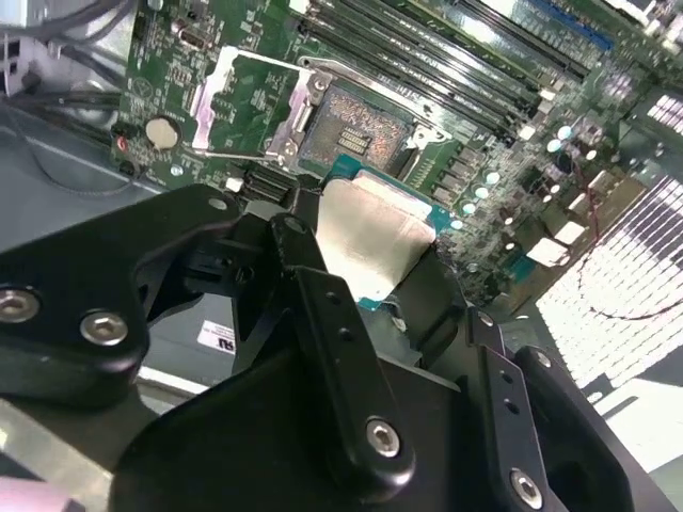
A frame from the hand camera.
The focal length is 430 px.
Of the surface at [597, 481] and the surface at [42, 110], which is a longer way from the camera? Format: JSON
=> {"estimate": "surface at [42, 110]"}
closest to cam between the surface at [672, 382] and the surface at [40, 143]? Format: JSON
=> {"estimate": "surface at [672, 382]"}
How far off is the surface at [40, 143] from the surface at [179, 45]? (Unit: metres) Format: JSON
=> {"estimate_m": 0.118}
